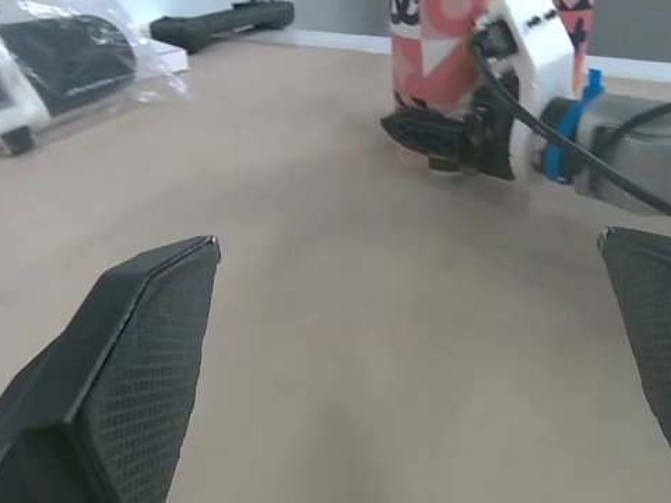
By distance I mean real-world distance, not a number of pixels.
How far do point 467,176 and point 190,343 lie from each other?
0.33 m

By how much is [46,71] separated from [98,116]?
2.25 inches

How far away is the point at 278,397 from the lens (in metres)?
0.23

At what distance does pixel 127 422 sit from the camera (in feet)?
0.22

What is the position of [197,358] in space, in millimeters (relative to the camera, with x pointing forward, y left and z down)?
(90, 22, 17)

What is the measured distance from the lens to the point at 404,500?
7.31 inches

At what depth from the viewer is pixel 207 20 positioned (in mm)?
719

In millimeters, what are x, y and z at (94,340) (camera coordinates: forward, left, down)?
(65, 28, 10)

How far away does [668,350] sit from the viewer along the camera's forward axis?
0.08 meters

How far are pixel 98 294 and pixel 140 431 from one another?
18 millimetres

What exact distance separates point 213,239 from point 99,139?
44.0 centimetres

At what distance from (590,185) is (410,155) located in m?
0.14

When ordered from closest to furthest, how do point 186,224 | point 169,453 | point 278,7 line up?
1. point 169,453
2. point 186,224
3. point 278,7

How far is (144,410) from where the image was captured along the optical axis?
70 millimetres

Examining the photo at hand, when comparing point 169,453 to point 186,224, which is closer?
point 169,453

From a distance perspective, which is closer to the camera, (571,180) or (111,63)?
(571,180)

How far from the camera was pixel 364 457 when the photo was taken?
20.0cm

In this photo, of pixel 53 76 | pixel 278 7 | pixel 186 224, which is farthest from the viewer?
pixel 278 7

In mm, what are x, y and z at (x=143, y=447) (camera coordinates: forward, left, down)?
(69, 24, 24)

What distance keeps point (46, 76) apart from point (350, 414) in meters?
0.41

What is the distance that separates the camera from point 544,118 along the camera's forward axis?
1.035 ft

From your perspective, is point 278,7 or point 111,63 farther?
point 278,7

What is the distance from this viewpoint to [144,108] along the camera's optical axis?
0.55m
